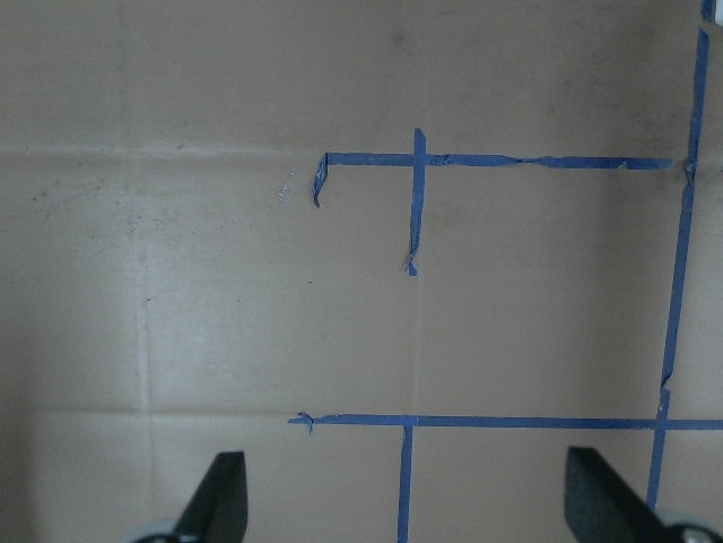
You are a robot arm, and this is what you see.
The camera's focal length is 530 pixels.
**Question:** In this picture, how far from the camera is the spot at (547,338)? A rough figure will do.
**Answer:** The camera sees the spot at (547,338) at a depth of 49 cm.

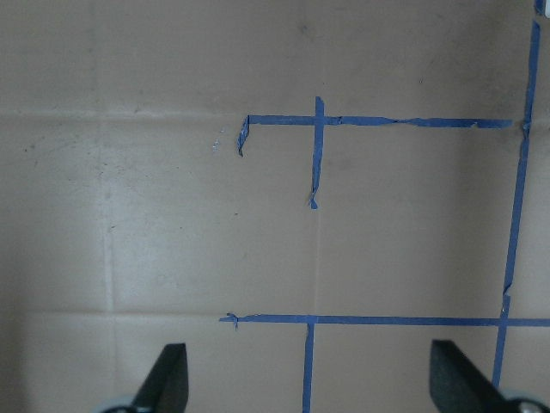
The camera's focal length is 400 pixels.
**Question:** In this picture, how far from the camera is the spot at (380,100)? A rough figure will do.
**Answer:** The camera sees the spot at (380,100) at a depth of 45 cm.

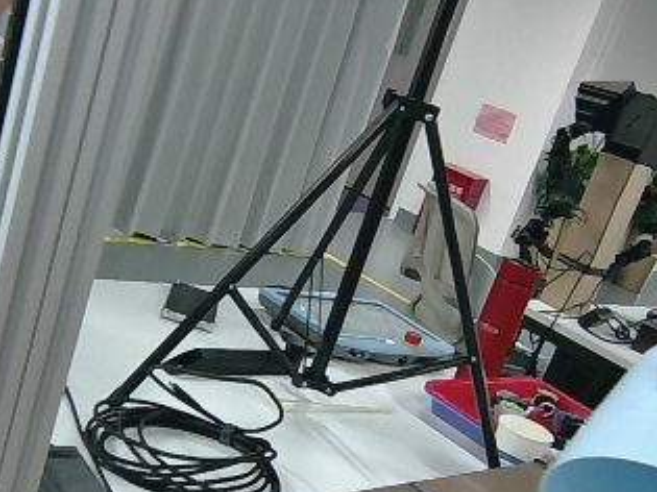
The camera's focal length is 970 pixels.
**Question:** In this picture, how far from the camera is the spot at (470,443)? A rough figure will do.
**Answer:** The camera sees the spot at (470,443) at a depth of 131 cm.

